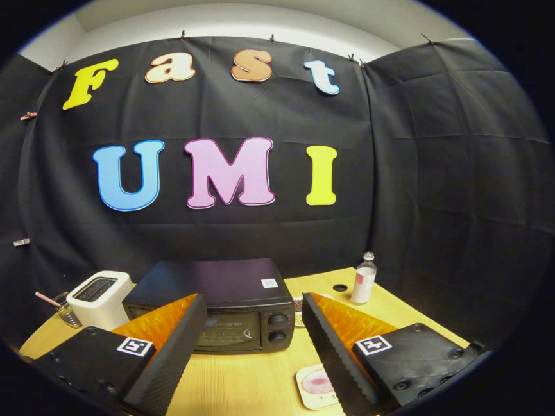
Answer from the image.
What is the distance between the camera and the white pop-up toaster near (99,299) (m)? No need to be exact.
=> 0.29 meters.
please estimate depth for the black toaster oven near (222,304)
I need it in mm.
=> 319 millimeters.
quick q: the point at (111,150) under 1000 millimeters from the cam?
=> Yes.
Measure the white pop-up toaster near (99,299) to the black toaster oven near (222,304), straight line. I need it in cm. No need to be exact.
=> 30 centimeters.
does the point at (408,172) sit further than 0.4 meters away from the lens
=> Yes.
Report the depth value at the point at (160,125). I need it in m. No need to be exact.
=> 0.71 meters.
